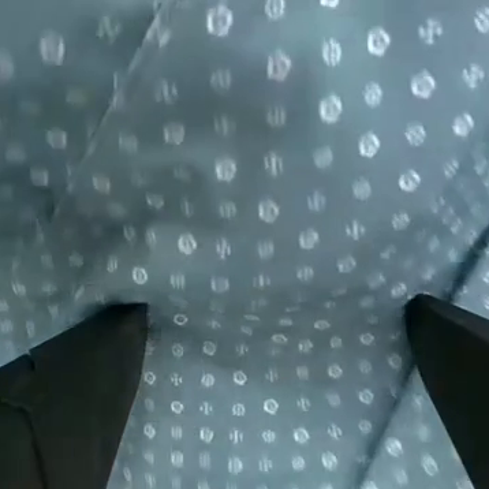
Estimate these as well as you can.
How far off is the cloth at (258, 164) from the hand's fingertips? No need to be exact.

around 0.04 metres

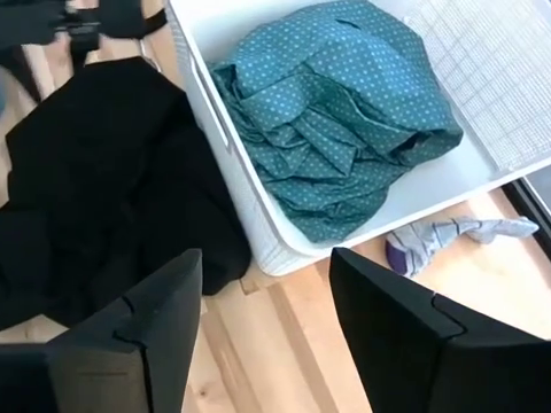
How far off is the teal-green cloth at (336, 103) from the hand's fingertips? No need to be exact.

around 0.33 metres

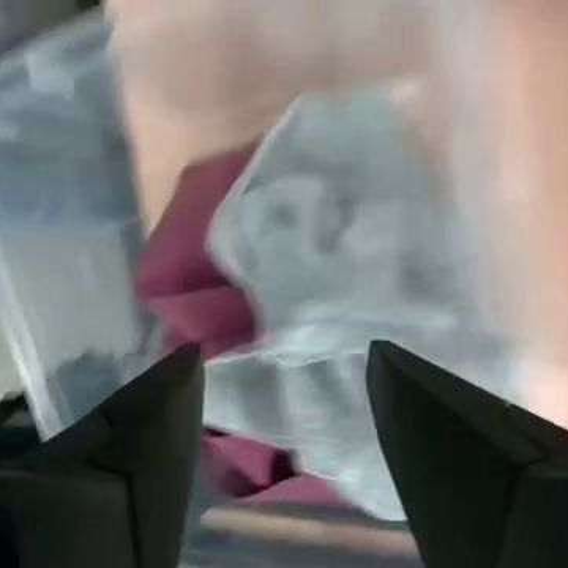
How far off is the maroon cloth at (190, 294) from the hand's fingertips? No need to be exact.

around 0.17 metres

